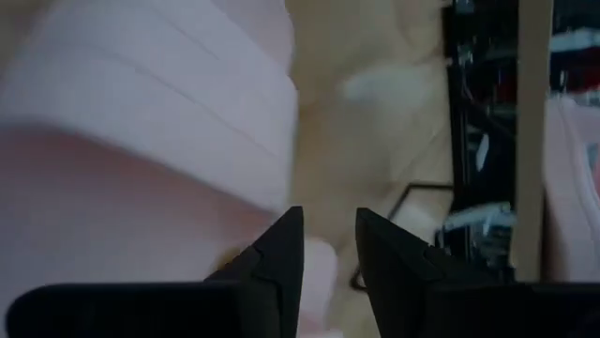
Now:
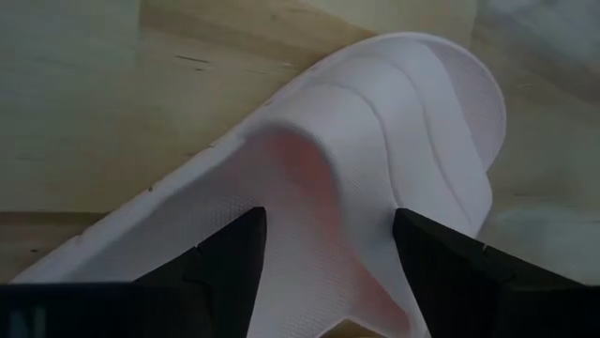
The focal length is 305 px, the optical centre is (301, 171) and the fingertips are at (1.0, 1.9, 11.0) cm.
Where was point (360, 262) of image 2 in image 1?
[204, 186]
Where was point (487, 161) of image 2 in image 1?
[284, 62]
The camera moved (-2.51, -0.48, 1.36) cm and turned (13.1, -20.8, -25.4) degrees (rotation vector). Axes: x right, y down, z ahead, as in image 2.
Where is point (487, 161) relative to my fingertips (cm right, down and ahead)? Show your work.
In image 1: (284, 62)
Lens distortion: small
Without the rotation = (284, 62) rotated by (-13.1, 20.8, 25.4) degrees = (428, 158)
Disparity in x = 428 - 487 = -59 px
Pixels from centre = 428 - 301 = 127 px
Depth = (focal length * move right - pixels from centre * move ahead) / disparity = (305 * (-2.51) - 127 * 1.36) / (-59) = (-765.55 - 172.72) / (-59) = -938.27 / (-59) = 15.9 cm
Right of the camera = (x - centre x) * depth / focal length = (487 - 301) * 15.9 / 305 = 9.7 cm
Down from the camera = (y - centre y) * depth / focal length = (161 - 171) * 15.9 / 305 = -0.5 cm
Offset = (right, down, depth) - fingertips = (9.7, -0.5, 15.9) - (1.0, 1.9, 11.0) = (8.7, -2.4, 4.9) cm
Between the fingers? no
